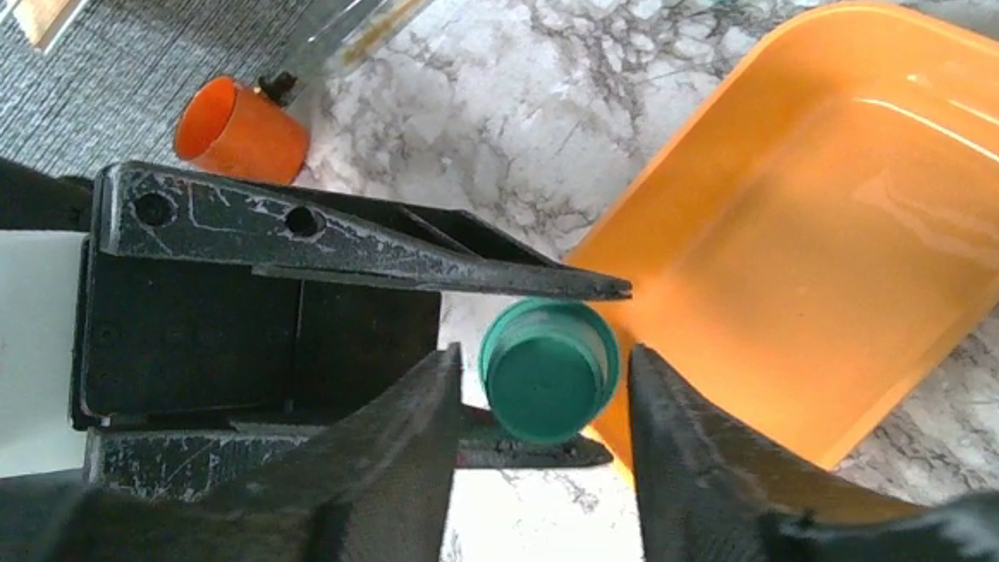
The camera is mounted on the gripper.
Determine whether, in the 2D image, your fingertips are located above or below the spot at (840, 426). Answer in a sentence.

In the 2D image, the fingertips are above the spot at (840, 426).

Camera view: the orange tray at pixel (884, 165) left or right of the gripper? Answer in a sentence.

To grasp the orange tray at pixel (884, 165), the jaws have to slide right.

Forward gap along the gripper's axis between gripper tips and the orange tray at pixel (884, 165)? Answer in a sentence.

Counting only the direction the gripper points, the orange tray at pixel (884, 165) is ahead of the jaw tips by 0.188 meters.

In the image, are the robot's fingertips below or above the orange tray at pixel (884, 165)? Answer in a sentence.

The robot's fingertips appear below the orange tray at pixel (884, 165) in the image.

